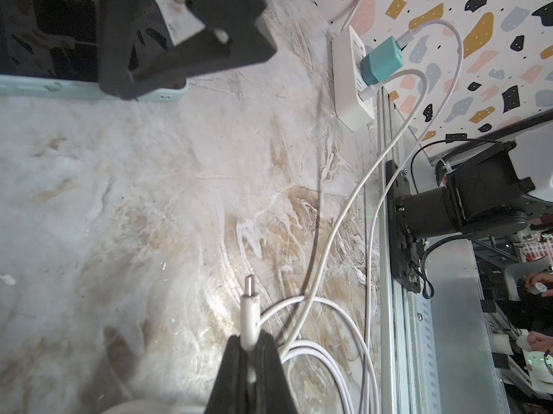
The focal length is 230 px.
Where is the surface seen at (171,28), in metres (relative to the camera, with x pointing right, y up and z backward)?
(-0.080, 0.127, -0.173)

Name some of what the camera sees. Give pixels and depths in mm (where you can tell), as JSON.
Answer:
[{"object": "plug", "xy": [248, 302]}, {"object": "cable", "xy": [299, 298]}, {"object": "strip", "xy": [350, 104], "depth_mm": 328}]

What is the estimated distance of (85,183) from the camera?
106mm

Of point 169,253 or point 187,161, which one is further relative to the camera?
point 187,161

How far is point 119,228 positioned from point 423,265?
424mm

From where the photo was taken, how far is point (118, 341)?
98mm

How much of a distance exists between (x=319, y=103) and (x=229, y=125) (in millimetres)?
167

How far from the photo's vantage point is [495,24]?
456 millimetres

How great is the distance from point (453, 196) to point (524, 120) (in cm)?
44.5

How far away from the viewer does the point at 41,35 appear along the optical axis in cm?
10.3

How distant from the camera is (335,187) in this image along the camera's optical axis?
0.931ft

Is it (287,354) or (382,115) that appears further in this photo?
(382,115)

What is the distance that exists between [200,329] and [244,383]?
67mm

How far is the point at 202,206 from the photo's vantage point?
14.9 centimetres

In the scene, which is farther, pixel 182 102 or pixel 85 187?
pixel 182 102

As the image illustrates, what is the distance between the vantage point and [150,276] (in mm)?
116

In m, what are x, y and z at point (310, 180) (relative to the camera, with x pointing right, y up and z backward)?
(0.033, 0.025, -0.249)

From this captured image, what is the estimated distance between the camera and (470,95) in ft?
1.816
